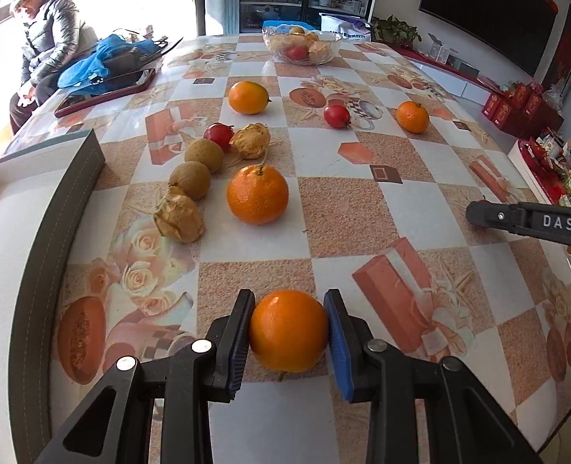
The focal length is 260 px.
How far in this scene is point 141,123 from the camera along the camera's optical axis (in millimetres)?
214

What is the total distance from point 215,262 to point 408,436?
0.405ft

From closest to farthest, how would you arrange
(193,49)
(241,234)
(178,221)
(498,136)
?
(178,221) < (241,234) < (193,49) < (498,136)

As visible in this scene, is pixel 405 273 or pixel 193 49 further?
pixel 193 49

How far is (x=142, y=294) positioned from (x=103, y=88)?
1.125ft

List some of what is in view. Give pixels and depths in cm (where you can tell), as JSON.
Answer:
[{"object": "checkered table", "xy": [378, 207], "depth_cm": 17.3}, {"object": "orange", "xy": [288, 330], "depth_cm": 8.9}, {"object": "grey box", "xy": [44, 240]}]

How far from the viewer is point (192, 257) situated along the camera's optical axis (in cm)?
13.9

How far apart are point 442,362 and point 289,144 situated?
18.7 cm

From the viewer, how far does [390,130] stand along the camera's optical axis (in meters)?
0.237

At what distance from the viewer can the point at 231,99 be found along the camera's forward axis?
0.691ft

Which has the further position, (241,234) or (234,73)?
(234,73)

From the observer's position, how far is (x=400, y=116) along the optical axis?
0.234 metres

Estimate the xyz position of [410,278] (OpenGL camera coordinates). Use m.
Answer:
(0.077, -0.029, -0.143)

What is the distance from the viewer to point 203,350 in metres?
0.073

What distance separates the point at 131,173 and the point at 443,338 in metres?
0.246

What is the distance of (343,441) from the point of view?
8.9 centimetres

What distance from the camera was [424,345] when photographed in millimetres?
119

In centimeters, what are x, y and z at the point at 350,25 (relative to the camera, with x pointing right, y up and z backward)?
(40.0, 129.0, -118.8)
